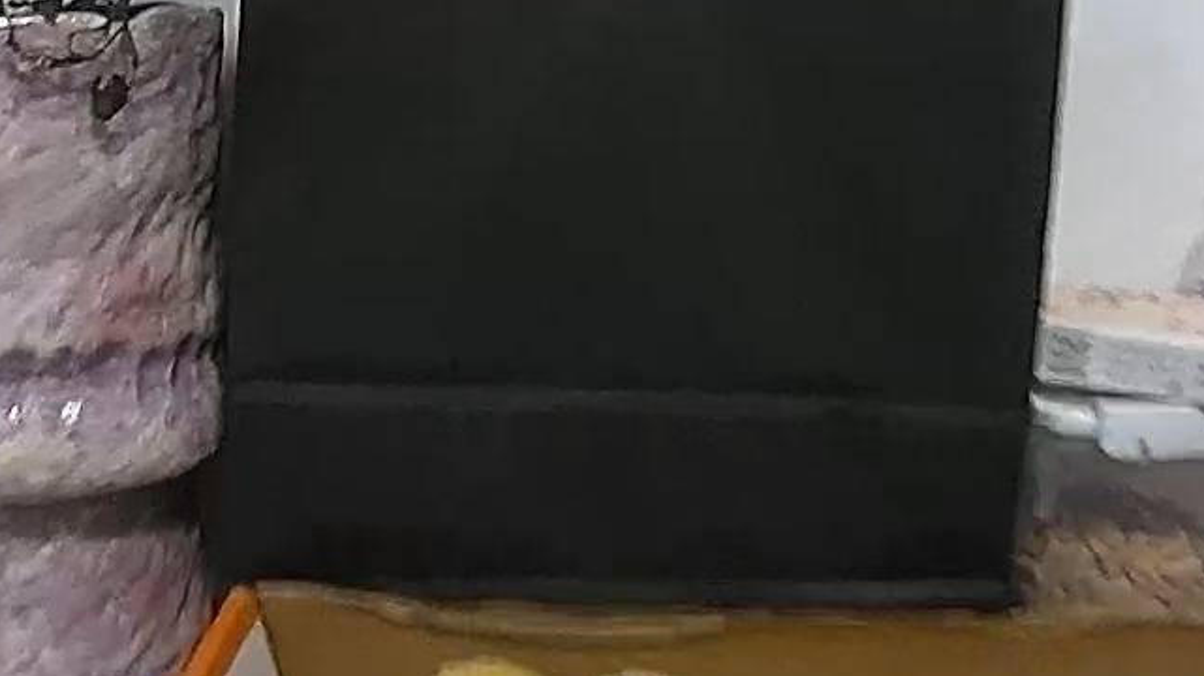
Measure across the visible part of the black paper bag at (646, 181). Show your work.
Actual size: about 25.1 cm
Opposite edges: (225, 152), (1051, 209)
Apparent size = sqrt((1051 - 225)^2 + (209 - 152)^2) = 828 px
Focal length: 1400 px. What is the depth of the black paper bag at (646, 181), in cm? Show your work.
Depth = focal length * actual size / apparent size = 1400 * 25.1 / 828 = 42.4 cm
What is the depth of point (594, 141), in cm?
40.8
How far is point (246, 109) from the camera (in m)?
0.395
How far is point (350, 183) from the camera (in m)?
0.404
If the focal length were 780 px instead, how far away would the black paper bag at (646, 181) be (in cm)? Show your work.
Depth = focal length * actual size / apparent size = 780 * 25.1 / 828 = 23.6 cm
